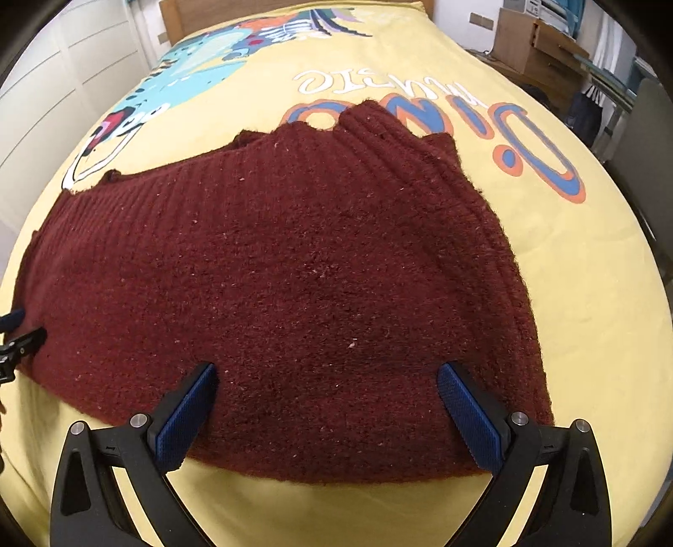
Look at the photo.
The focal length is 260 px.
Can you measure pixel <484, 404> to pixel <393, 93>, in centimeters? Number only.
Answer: 33.1
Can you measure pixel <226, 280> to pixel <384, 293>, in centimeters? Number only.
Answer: 7.5
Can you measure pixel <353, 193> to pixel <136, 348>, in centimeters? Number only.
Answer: 14.4
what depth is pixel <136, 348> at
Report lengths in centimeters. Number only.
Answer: 10.7
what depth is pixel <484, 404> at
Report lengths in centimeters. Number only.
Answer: 7.0
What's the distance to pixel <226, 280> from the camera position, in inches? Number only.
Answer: 4.7
